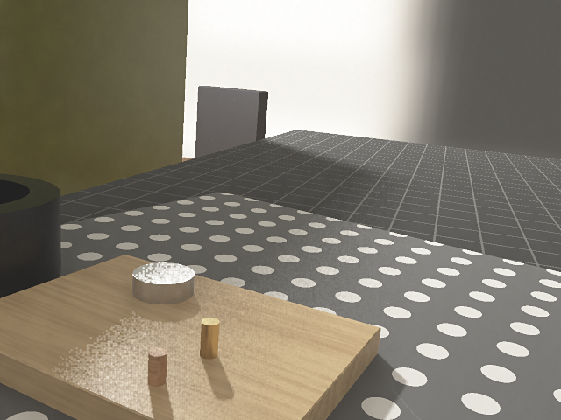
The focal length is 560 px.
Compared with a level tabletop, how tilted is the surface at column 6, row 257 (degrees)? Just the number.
90
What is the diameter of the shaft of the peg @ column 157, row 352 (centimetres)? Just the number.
0.7
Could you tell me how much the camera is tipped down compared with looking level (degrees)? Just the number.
14
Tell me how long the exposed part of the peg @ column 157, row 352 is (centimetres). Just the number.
1.2
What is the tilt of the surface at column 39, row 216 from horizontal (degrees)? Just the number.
90
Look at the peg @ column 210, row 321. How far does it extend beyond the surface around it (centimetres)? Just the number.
1.5
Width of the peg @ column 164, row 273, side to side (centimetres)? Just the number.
3.0
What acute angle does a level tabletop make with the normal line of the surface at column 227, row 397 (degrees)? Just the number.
90
